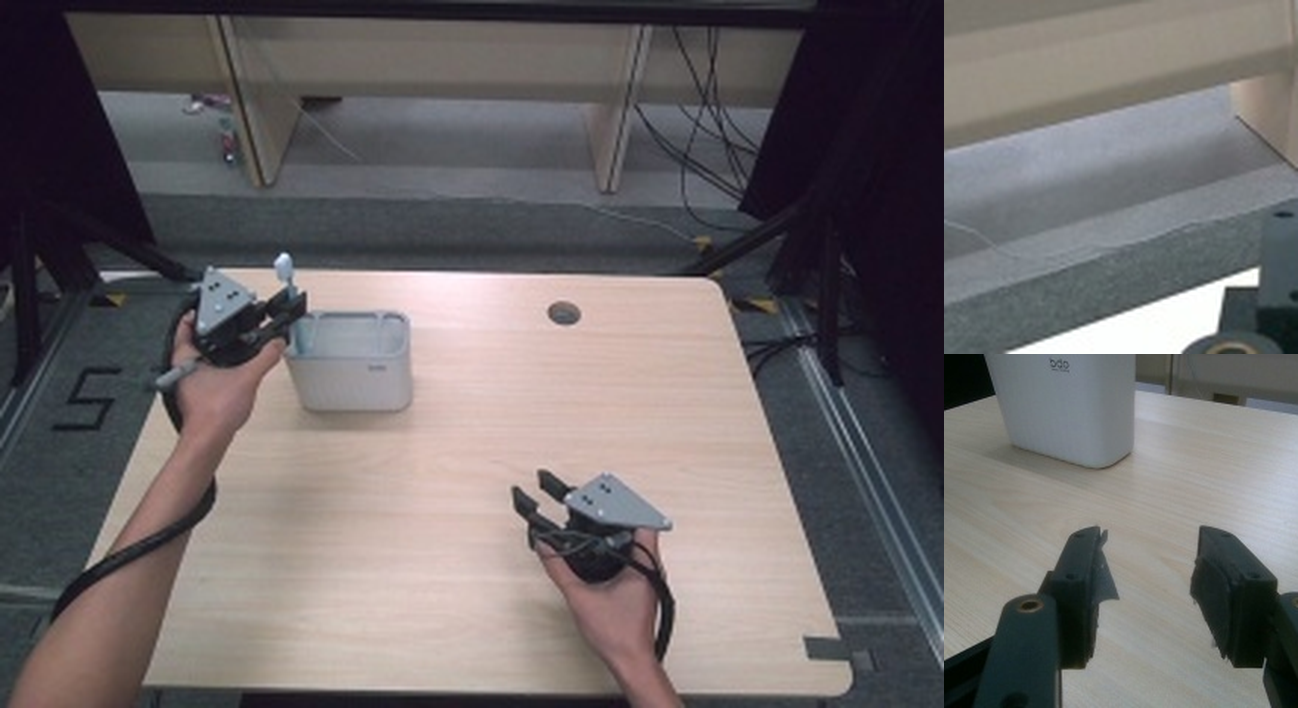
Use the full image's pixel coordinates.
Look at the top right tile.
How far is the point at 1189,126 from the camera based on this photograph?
88.03 inches

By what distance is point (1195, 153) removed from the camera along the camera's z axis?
6.717 ft

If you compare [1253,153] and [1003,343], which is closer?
[1003,343]

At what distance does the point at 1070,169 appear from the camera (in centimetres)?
212.2

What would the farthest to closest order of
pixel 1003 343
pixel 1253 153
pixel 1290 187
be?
pixel 1253 153 → pixel 1290 187 → pixel 1003 343

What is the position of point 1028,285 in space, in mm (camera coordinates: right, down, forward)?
(-201, 250, 1617)

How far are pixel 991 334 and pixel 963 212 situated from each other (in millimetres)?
585

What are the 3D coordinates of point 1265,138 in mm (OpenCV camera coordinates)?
(446, -120, 2026)

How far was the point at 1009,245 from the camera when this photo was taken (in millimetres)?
1790

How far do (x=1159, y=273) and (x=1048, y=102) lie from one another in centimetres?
44.7

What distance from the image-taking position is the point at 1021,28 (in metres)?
1.448

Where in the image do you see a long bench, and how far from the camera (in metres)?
(1036, 38), 1.461 metres

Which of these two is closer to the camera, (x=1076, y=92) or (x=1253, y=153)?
(x=1076, y=92)

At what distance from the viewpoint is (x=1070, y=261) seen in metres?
1.676

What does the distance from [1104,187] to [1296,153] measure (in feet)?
1.832

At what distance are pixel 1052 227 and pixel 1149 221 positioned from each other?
256 millimetres

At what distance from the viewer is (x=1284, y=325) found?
0.074 meters

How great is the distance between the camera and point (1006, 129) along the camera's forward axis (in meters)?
1.535
